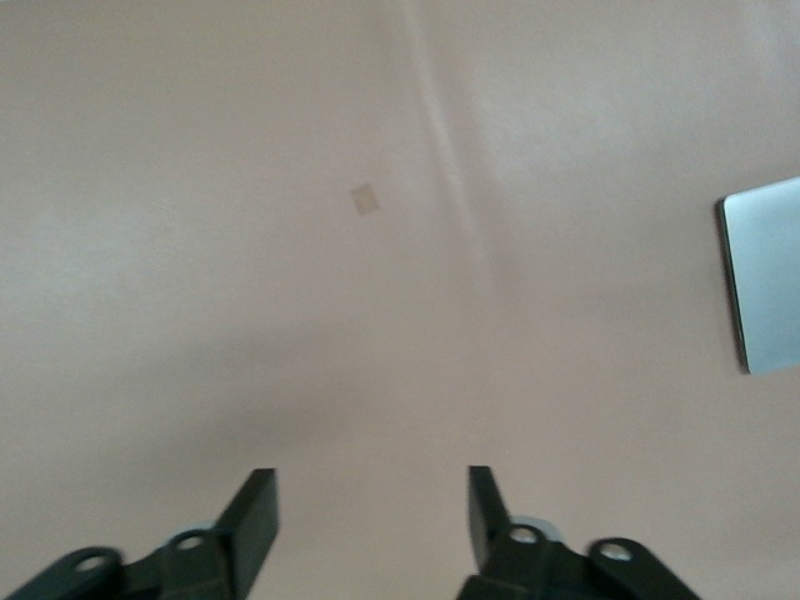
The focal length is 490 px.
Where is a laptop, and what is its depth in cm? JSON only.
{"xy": [770, 274], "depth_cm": 54.1}
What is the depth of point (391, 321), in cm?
54.4
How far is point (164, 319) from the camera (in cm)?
53.7
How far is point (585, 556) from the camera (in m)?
0.11
